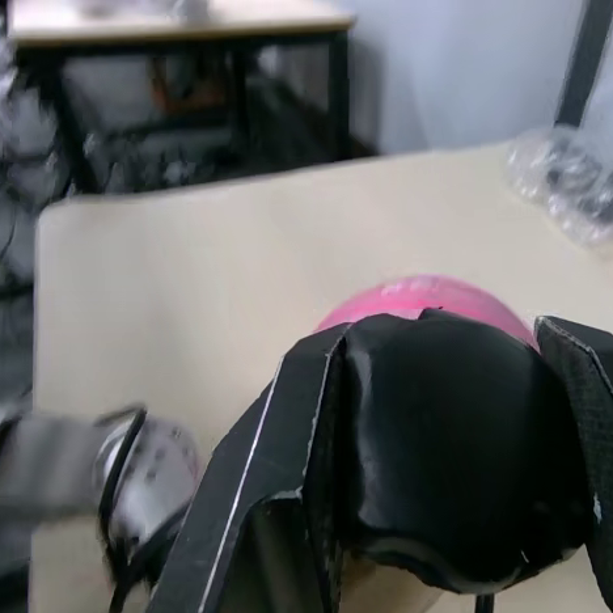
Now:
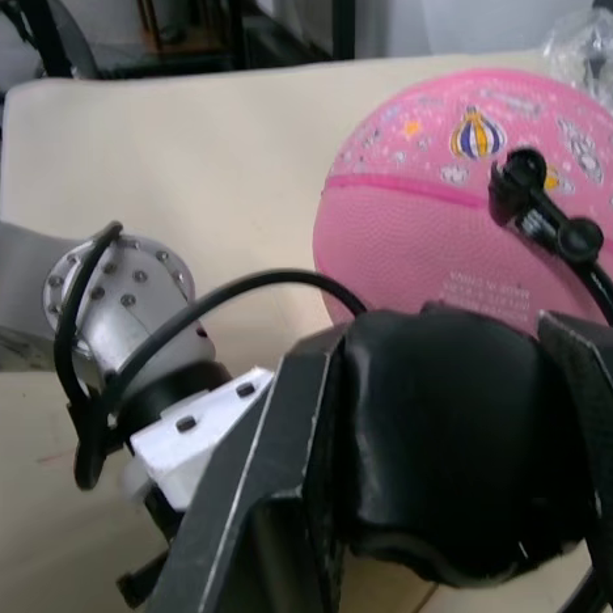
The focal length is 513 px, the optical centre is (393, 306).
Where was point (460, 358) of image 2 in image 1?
on the gripper
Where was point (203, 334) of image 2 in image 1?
hidden
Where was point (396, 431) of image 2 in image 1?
on the gripper
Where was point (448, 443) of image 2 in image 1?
on the gripper
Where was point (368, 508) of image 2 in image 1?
on the gripper
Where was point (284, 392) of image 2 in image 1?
on the gripper
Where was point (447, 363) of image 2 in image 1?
on the gripper
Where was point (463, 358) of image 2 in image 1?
on the gripper
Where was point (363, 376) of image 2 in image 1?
on the gripper
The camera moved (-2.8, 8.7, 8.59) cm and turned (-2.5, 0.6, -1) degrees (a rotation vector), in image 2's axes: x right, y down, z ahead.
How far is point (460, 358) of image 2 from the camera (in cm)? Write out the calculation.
Same point in image 1: it moves with the camera, so can't triangulate
Depth by eye ~ 8.0 cm
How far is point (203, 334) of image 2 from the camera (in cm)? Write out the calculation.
Same point in image 1: hidden, so can't triangulate
Depth by eye ~ 22.3 cm
